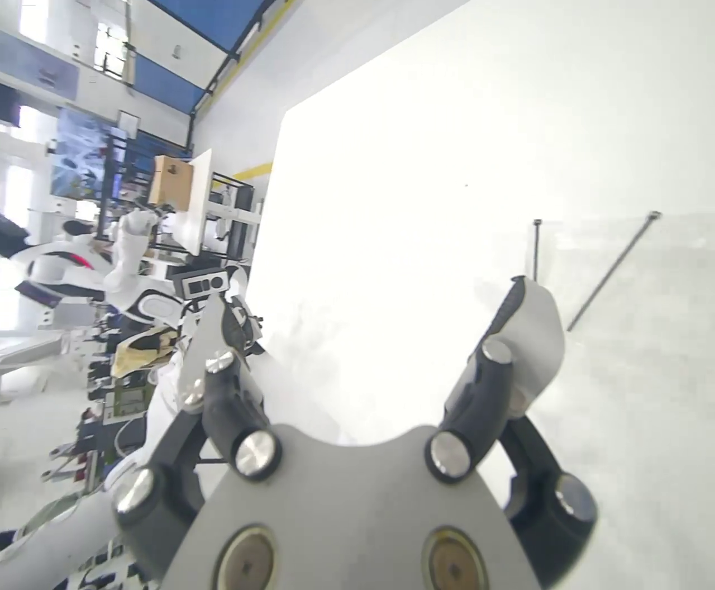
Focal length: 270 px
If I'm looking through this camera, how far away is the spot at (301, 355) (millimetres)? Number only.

473

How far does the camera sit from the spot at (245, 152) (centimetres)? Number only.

233.4

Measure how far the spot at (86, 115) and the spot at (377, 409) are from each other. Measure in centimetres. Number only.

504.7

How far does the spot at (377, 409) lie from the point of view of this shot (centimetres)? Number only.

33.7

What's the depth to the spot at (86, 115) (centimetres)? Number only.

312.3

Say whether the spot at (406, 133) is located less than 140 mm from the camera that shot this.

no

